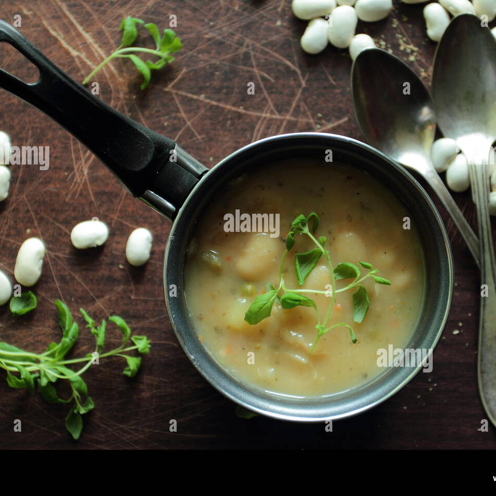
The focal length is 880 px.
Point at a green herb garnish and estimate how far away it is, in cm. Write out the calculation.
Location: (303, 272)
Edges: (266, 285), (389, 281)
Apparent size = √((389 - 266)² + (285 - 281)²) = 123 px
True size ≈ 5.6 cm
Distance from the camera = focal length × true size / apparent size = 880 × 5.6 / 123 = 40.1 cm
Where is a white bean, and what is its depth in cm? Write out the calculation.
Location: (29, 262)
Edges: (24, 285), (35, 237)
Apparent size = √((35 - 24)² + (285 - 237)²) = 49 px
True size ≈ 2.6 cm
Distance from the camera = focal length × true size / apparent size = 880 × 2.6 / 49 = 46.7 cm
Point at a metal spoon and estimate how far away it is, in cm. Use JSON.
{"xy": [413, 148], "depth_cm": 46.4}
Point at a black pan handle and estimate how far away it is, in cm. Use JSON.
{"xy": [89, 120], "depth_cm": 39.0}
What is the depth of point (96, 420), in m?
0.466
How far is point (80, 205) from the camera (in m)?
0.471
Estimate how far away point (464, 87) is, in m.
0.462
